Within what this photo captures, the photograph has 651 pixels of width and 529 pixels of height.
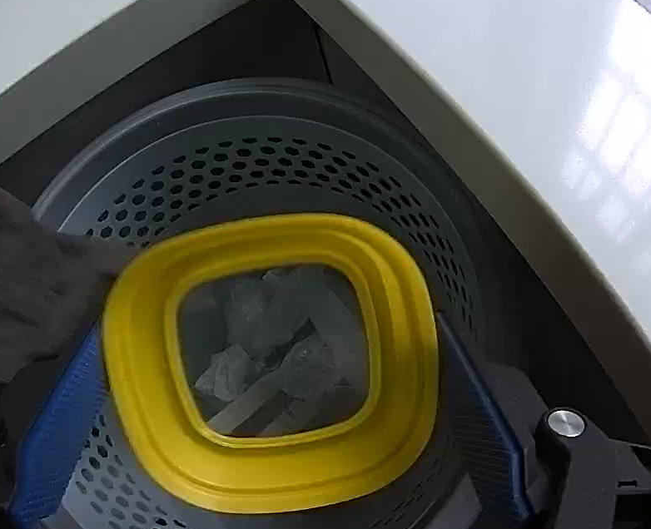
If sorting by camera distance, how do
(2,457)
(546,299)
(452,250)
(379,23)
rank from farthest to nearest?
(452,250) → (546,299) → (379,23) → (2,457)

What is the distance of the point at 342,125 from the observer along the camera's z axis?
0.24 metres

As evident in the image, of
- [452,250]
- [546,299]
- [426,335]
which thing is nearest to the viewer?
[426,335]

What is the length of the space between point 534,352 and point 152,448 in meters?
0.14

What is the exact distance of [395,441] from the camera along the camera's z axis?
0.12 m

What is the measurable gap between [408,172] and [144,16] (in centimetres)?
14.4

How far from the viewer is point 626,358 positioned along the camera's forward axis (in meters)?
0.13

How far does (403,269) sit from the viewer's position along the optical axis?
108mm

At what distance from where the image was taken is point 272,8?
0.24m

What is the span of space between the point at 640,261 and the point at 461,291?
0.12m

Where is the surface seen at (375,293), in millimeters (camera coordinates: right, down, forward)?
(11, 6, 109)

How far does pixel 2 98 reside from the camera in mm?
196

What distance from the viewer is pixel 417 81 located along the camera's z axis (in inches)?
6.34

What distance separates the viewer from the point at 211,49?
24.6 cm

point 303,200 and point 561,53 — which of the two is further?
point 303,200

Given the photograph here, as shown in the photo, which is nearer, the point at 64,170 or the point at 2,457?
the point at 2,457

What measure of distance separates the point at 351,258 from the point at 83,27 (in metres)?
0.18

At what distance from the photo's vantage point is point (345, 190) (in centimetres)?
30.5

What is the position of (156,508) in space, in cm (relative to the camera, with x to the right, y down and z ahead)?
(-9.6, 15.0, 27.2)

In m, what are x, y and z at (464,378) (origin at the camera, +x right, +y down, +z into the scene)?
(0.027, 0.023, 0.096)

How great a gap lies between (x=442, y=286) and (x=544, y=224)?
0.480ft

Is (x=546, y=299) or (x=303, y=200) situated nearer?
(x=546, y=299)

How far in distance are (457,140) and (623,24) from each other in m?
0.08
